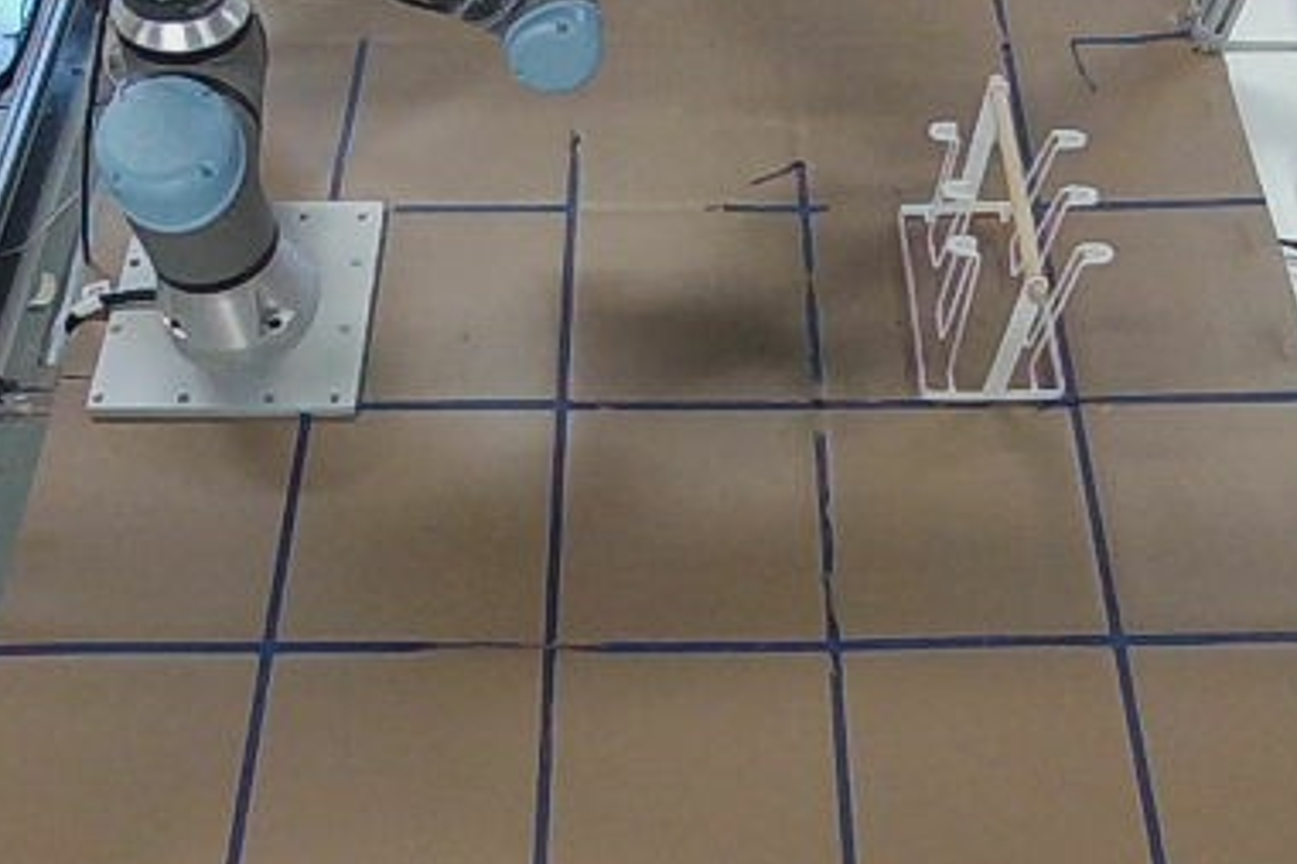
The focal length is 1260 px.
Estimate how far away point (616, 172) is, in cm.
132.2
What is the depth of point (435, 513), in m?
1.12
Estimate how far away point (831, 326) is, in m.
1.22
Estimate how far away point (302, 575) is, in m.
1.09
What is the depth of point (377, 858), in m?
0.98
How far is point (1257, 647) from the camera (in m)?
1.05
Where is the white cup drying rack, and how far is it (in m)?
(991, 295), 1.235 m
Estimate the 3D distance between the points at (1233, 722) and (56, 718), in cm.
96.2
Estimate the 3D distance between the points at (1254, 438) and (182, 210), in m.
0.96
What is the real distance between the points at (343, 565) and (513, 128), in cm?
53.0
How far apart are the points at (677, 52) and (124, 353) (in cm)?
66.7
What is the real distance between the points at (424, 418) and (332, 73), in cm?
47.0
